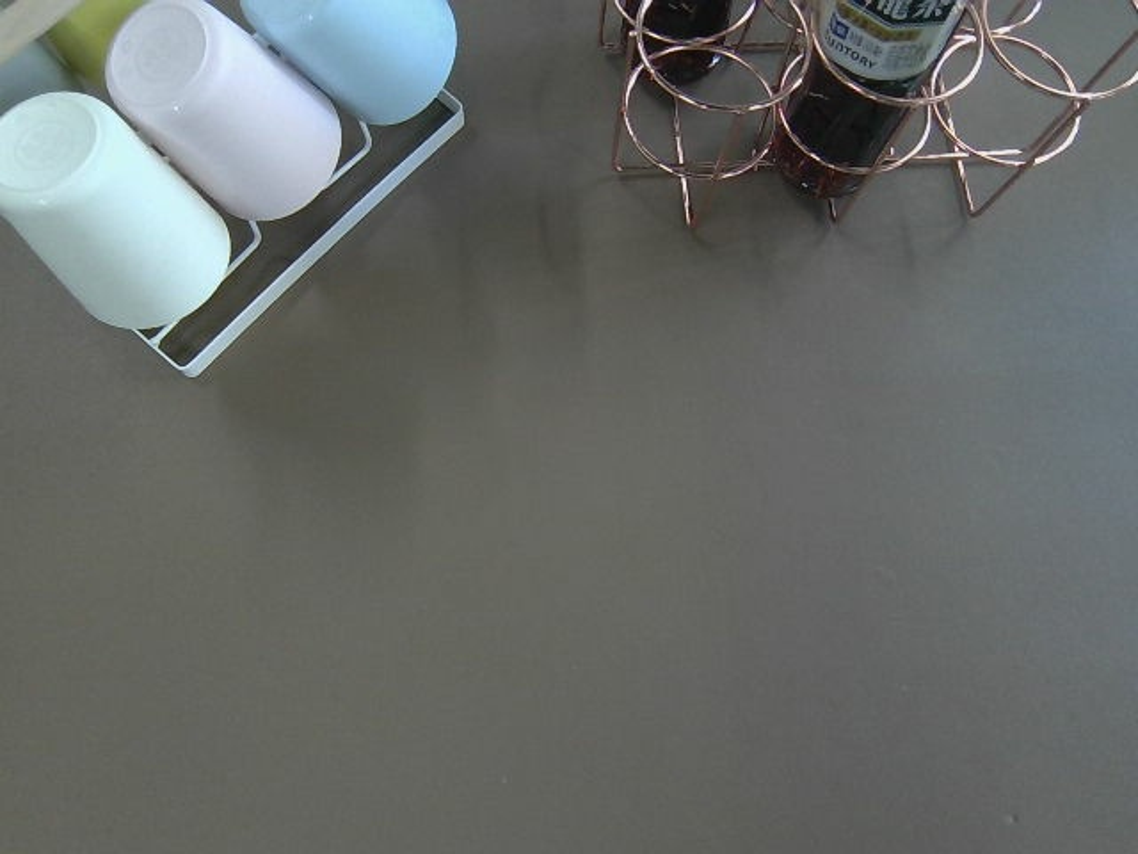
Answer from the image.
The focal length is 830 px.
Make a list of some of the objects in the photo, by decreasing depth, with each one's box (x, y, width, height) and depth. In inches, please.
- copper wire bottle rack: [597, 0, 541, 228], 19.8 in
- white cup rack: [137, 91, 327, 286], 18.4 in
- light blue cup: [240, 0, 217, 125], 14.9 in
- green cup: [48, 0, 98, 84], 14.9 in
- dark glass bottle: [772, 0, 194, 197], 14.8 in
- light blue cup: [0, 43, 80, 71], 14.8 in
- pale pink cup: [107, 0, 234, 221], 13.9 in
- white cup: [0, 93, 231, 236], 13.1 in

